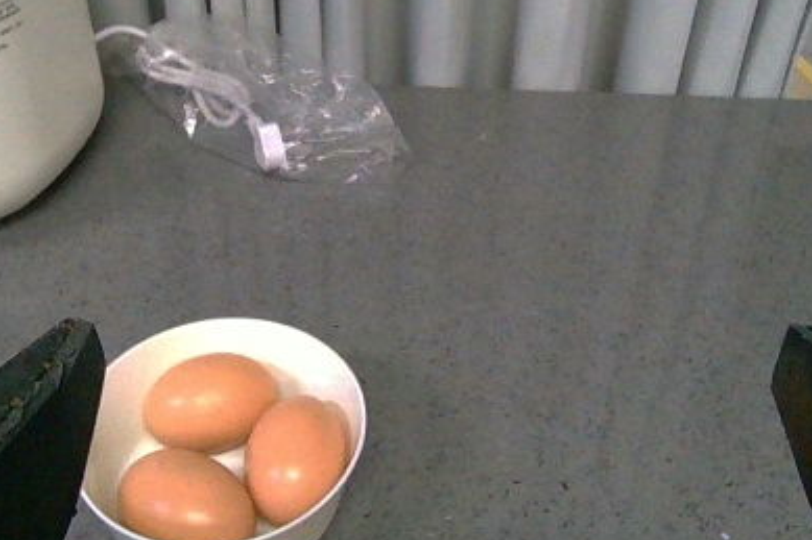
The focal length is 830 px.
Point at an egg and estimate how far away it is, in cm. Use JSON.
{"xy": [297, 453], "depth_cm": 33.0}
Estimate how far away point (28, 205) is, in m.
0.560
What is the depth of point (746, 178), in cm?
59.9
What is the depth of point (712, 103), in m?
0.702
